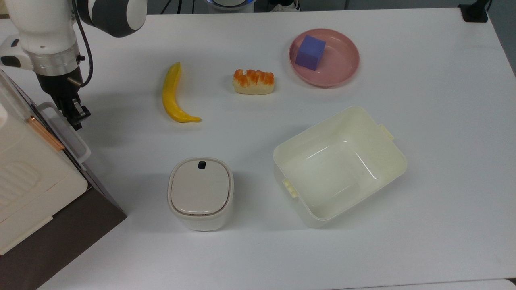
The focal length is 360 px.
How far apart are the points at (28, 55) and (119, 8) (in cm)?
17.1
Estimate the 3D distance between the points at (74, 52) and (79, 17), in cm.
6.0
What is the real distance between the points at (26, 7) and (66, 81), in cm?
15.5
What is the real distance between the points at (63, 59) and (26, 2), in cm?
10.8
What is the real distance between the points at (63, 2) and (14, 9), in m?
0.07
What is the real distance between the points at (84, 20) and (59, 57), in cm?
7.8
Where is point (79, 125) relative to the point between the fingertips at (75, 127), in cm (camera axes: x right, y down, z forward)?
1.5, -0.3, -1.4
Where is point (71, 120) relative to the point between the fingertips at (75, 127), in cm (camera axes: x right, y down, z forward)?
1.9, -1.1, -5.4
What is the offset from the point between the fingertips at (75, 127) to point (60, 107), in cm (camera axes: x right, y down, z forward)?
-0.1, -3.6, -5.8
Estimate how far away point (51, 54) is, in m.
0.59
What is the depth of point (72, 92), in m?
0.68
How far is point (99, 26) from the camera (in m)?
0.61
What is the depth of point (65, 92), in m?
0.66
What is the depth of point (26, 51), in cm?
58.5
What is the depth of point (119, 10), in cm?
57.9
